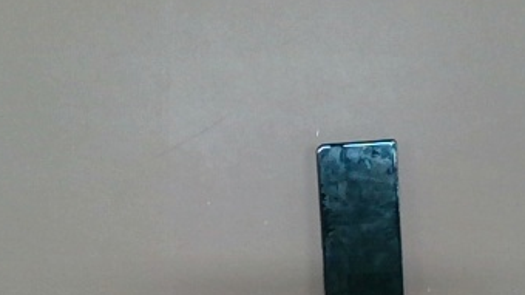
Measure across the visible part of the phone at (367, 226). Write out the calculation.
Actual size ≈ 6.9 cm
Edges: (322, 229), (399, 225)
Apparent size = √((399 − 322)² + (229 − 225)²) = 77 px
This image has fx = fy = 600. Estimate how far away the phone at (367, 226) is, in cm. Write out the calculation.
Depth = focal length × actual size ÷ apparent size = 600 × 6.9 ÷ 77 = 53.8 cm
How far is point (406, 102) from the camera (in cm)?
53.5
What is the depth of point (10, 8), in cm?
53.5
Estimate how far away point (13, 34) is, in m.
0.537
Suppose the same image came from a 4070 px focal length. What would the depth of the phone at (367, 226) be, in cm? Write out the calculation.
Depth = focal length × actual size ÷ apparent size = 4070 × 6.9 ÷ 77 = 364.7 cm
